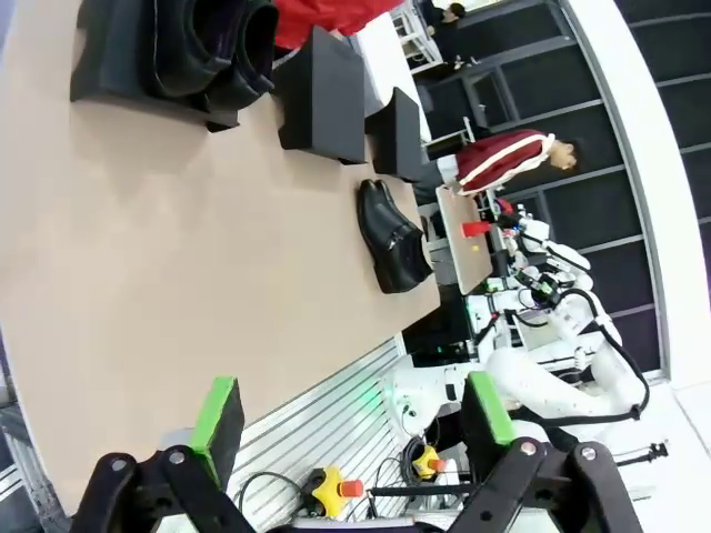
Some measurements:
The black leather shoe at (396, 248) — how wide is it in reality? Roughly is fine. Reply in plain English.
The width across the black leather shoe at (396, 248) works out to 5 inches.
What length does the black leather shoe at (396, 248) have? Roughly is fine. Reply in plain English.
The longest side of the black leather shoe at (396, 248) is approximately 10 inches.
